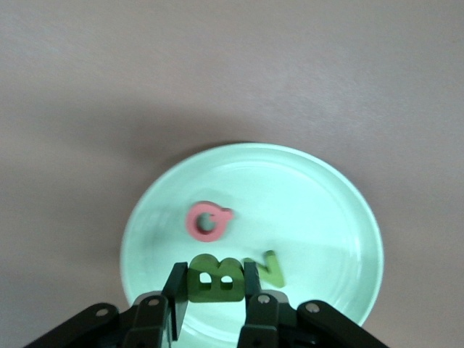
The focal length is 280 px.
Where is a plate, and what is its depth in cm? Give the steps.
Position in the image: (297, 209)
Edges: (131, 217), (380, 240)
Size in pixels = √((380 - 131)² + (240 - 217)²) = 250 px
Physical size ≈ 18.2 cm
Depth = focal length × physical size / size in pixels = 280 × 18.2 / 250 = 20.4 cm
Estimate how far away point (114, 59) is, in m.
0.20
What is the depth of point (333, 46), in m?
0.20
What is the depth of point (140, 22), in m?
0.20
